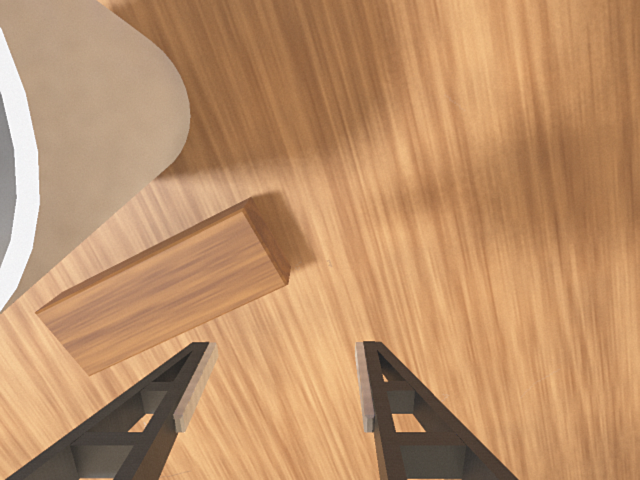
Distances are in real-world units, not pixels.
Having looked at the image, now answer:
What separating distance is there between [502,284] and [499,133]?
6.8 centimetres

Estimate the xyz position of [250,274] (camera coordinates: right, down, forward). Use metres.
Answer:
(-0.027, 0.014, 0.152)

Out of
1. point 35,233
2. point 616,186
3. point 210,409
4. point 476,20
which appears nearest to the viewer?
point 35,233

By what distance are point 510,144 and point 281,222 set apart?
100mm

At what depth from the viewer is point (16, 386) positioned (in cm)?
19.3

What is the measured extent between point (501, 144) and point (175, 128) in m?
0.125

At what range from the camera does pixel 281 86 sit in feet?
0.487

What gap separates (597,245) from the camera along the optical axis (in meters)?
0.172

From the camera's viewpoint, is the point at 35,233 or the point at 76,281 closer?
the point at 35,233

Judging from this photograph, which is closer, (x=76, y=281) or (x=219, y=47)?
(x=219, y=47)

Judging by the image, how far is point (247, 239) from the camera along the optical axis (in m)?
0.147

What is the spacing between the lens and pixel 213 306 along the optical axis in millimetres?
157

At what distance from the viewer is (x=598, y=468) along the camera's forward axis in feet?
0.711

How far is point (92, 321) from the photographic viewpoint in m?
0.158

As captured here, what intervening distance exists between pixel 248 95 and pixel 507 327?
15.7 centimetres

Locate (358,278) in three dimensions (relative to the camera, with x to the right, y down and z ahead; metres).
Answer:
(0.018, 0.018, 0.176)

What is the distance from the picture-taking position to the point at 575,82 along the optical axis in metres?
0.149
